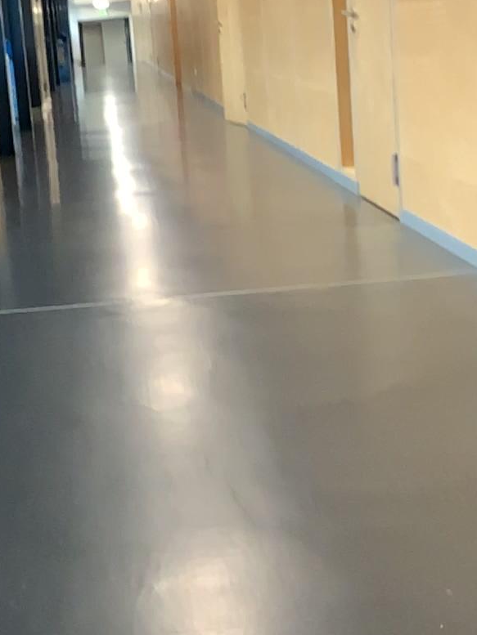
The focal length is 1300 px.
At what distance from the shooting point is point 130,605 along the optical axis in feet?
9.44

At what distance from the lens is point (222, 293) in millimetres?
4954

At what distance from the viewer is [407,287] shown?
16.2 ft

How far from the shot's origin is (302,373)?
417cm

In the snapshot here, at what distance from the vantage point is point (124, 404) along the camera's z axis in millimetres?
3980

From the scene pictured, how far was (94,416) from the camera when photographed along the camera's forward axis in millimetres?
3898

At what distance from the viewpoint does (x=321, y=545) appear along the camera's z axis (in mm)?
3110
